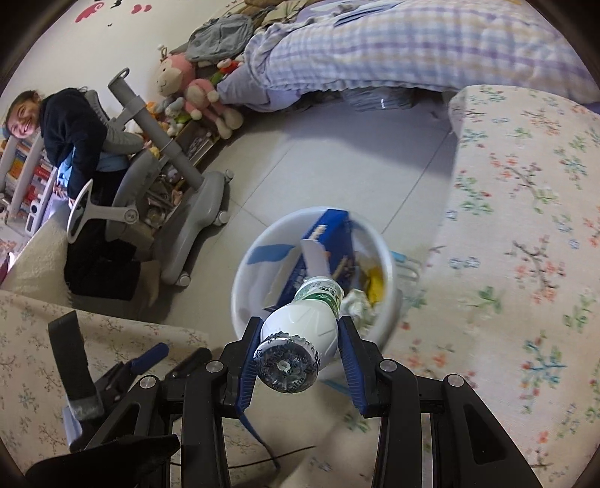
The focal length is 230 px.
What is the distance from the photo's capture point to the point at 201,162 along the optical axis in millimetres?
1374

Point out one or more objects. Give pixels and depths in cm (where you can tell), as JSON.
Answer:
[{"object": "person", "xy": [71, 124]}, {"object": "white plastic bottle", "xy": [300, 327], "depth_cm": 10.1}]

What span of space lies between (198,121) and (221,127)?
19.2cm

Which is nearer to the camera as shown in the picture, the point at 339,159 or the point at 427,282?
the point at 427,282

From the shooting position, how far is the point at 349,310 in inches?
7.64

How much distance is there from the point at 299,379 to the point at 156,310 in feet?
3.945

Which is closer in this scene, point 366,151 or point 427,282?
point 427,282

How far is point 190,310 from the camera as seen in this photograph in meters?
0.843

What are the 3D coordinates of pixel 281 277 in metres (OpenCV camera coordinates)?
(-0.029, 0.018, 0.318)

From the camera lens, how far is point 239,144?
124.1 centimetres

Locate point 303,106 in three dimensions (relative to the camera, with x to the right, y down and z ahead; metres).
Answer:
(0.009, -0.812, 0.992)

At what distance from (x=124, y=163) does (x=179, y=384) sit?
93.6cm

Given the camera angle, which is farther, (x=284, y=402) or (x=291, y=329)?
(x=284, y=402)

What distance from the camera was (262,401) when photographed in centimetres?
52.9

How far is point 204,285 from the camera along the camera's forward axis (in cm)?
84.7

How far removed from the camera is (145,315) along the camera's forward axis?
3.540ft

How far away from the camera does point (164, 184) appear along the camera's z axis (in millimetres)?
1256

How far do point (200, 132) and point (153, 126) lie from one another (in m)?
0.672
